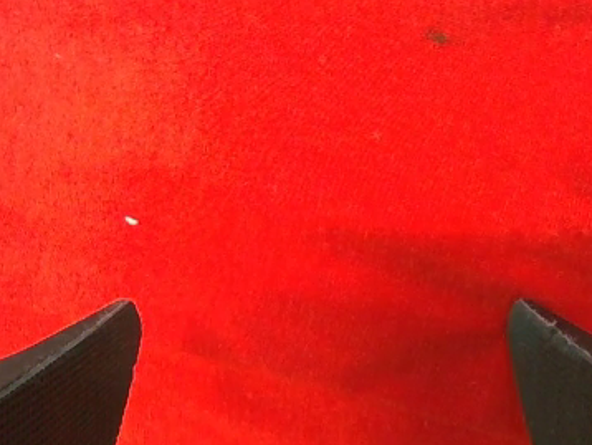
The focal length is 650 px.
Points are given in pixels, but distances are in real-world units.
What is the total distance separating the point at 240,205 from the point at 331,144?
29 millimetres

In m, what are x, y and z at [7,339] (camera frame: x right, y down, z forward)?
(-0.089, 0.036, 0.203)

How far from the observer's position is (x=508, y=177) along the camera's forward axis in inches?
5.64

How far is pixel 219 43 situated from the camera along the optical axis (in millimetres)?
162

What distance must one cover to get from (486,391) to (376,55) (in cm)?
8.6

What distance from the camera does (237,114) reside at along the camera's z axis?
0.535 ft

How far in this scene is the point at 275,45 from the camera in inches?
6.20

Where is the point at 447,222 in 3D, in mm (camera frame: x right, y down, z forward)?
(35, 0, 148)

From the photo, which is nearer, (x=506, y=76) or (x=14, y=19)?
(x=506, y=76)

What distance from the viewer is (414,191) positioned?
15.1cm

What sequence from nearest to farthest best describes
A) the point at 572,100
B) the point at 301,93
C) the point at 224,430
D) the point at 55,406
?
1. the point at 55,406
2. the point at 572,100
3. the point at 301,93
4. the point at 224,430

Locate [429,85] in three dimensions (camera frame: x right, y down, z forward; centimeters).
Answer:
(3.1, -3.1, 14.7)

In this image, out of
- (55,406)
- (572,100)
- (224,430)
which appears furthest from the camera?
(224,430)

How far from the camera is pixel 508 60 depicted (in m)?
0.140

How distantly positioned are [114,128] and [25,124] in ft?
0.097

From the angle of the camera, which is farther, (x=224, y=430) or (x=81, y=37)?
(x=224, y=430)

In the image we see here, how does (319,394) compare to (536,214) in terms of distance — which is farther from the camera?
(319,394)

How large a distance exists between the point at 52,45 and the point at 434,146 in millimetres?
99

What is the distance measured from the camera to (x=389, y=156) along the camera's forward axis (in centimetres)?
15.2

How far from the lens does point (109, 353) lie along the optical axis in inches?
5.15

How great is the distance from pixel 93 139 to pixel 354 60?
7.4 cm

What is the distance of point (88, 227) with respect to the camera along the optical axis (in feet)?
0.605

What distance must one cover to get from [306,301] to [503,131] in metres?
0.064
